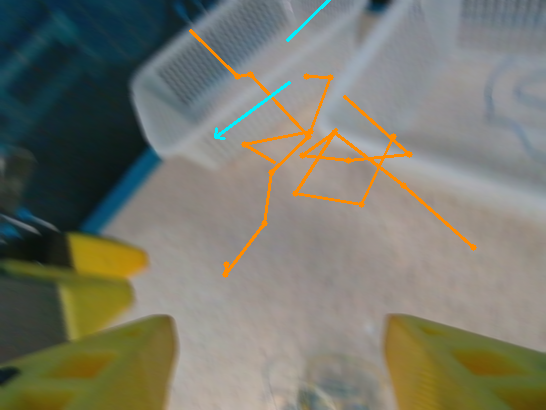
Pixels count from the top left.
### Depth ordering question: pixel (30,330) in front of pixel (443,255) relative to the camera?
yes

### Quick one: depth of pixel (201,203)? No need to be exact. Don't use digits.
fifty-one centimetres

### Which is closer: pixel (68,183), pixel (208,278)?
pixel (208,278)

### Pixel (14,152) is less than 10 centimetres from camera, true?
no

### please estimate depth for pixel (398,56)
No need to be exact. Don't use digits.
thirty-eight centimetres

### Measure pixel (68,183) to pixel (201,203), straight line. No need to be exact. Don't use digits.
twenty-seven centimetres

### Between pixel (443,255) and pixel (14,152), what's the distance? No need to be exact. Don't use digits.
thirty-six centimetres

